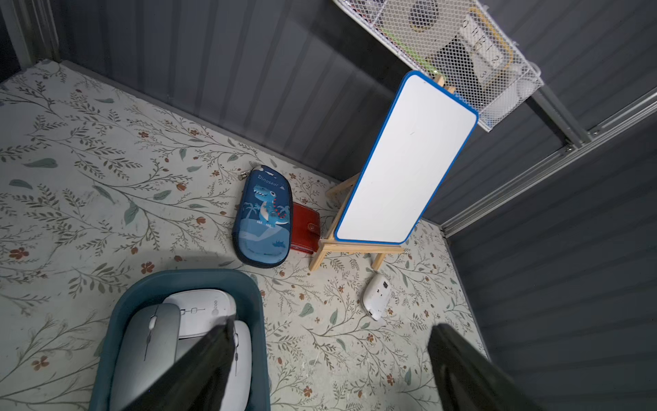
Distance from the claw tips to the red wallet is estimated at 413 millimetres.
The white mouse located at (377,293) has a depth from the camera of 505 millimetres.
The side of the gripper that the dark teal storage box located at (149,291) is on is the left.
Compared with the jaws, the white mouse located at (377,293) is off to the right.
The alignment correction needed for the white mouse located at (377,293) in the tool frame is 109 millimetres to the right and 301 millimetres down.
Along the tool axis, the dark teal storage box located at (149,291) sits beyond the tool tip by 152 millimetres.
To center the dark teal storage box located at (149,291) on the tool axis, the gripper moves 227 millimetres to the left and 136 millimetres down.
